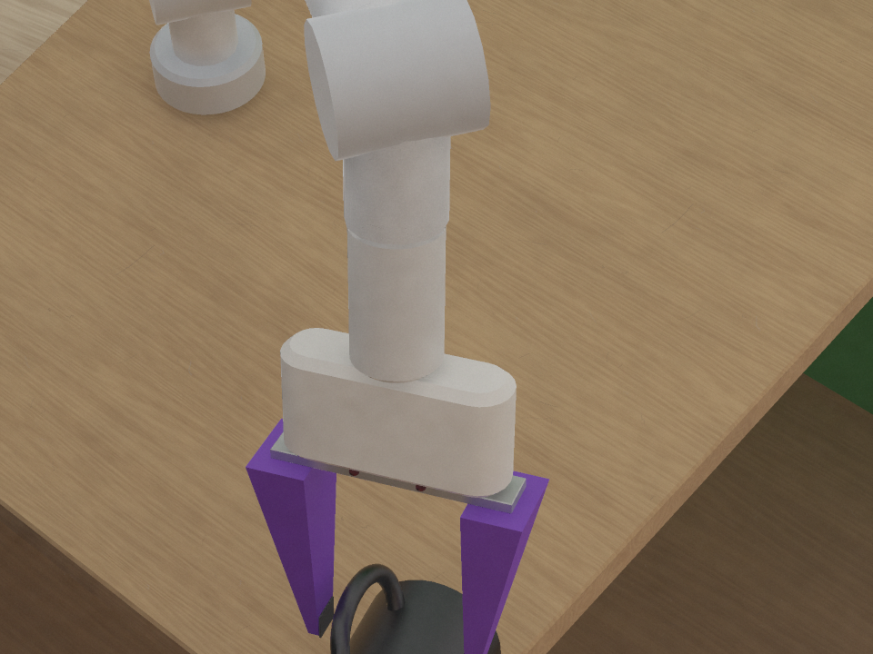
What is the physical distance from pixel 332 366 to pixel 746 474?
1.391 metres

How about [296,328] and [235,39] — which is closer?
[296,328]

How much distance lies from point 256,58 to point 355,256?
55.1 cm

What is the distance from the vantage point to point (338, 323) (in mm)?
1282

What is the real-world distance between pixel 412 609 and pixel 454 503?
0.513ft

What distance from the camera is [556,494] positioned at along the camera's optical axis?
1195 millimetres

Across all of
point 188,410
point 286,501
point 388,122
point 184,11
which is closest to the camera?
point 388,122

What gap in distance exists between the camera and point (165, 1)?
1.324 meters

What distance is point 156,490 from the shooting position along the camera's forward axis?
120.3cm

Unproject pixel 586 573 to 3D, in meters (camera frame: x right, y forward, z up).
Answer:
(0.087, 1.159, -0.144)

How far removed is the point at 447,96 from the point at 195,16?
571 millimetres

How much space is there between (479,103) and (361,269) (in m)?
0.099

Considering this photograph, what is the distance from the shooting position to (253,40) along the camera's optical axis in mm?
1402

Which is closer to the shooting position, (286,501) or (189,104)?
(286,501)

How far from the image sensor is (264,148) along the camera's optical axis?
1.383 metres

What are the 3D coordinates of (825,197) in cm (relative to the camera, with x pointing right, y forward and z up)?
(26.3, 134.2, 8.8)

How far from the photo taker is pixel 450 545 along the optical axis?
3.850 ft

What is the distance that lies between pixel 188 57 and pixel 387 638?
521 mm

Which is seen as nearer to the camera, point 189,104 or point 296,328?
point 296,328

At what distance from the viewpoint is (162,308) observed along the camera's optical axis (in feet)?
4.245

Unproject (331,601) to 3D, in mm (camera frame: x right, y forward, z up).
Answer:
(-54, 1026, -142)

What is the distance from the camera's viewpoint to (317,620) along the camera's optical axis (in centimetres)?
101.4

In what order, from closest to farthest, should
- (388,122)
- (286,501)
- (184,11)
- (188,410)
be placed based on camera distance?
(388,122)
(286,501)
(188,410)
(184,11)
